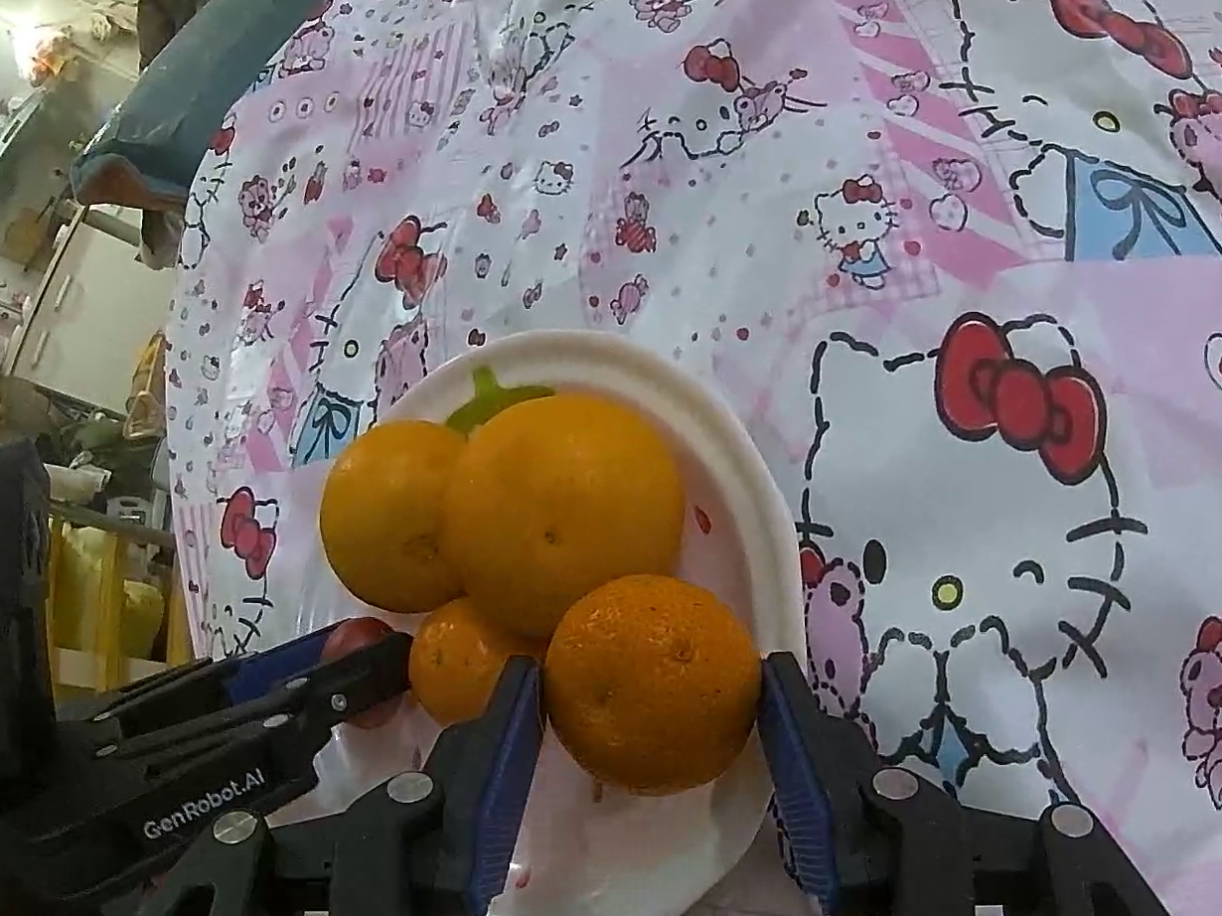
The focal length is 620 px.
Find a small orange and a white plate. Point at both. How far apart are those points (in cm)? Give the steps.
Small orange: pixel (653, 669), depth ≈ 10.7 cm
White plate: pixel (609, 870), depth ≈ 14.8 cm
Offset in the image plane ≈ 7.1 cm
Depth offset = 14.8 − 10.7 = 4.1 cm
Distance = √(offset in the image plane² + depth offset²) = √(7.1² + 4.1²) = 8.2 cm
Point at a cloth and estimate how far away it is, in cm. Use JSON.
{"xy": [1050, 211], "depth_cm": 12.1}
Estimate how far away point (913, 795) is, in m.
0.07
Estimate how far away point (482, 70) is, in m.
0.29
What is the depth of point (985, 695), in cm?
10.9
